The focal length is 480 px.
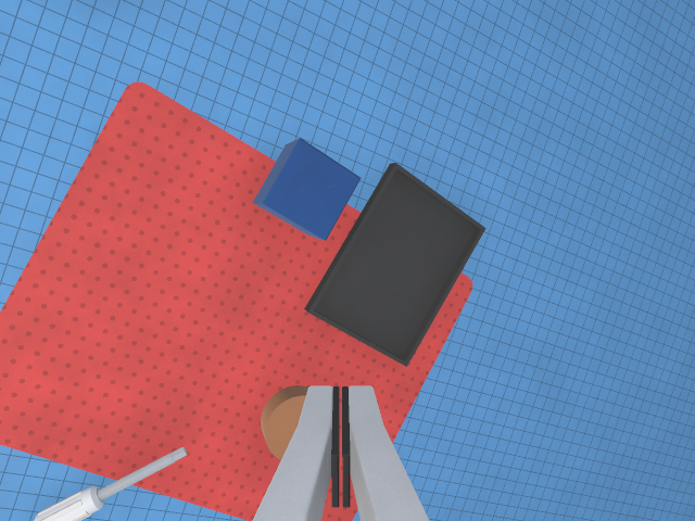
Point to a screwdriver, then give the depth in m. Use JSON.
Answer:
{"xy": [97, 496], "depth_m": 0.356}

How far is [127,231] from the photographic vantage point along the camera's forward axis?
354 millimetres

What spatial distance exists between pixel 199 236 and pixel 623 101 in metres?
0.434

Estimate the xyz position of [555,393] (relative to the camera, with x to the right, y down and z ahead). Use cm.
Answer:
(21.8, 14.0, 50.8)

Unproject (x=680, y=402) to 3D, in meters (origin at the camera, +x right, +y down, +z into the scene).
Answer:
(0.391, 0.167, 0.571)

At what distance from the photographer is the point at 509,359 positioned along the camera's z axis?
0.484m

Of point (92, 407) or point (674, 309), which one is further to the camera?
point (674, 309)

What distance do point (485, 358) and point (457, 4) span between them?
325mm

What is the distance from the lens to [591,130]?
18.91 inches

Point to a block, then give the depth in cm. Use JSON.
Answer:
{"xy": [306, 189], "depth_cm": 34.0}

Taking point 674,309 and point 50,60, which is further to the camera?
point 674,309

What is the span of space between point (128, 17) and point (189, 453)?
333 mm

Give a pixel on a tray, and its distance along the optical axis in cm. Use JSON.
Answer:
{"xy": [395, 266], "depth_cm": 42.5}

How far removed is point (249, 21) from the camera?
1.196ft

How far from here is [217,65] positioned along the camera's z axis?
36.1 centimetres

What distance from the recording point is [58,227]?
33.9cm

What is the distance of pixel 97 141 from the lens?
1.117 ft

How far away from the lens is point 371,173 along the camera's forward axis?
16.21 inches

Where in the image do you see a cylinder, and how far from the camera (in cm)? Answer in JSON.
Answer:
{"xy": [282, 418], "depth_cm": 38.8}

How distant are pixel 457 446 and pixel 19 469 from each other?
0.373 m

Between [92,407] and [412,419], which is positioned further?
[412,419]
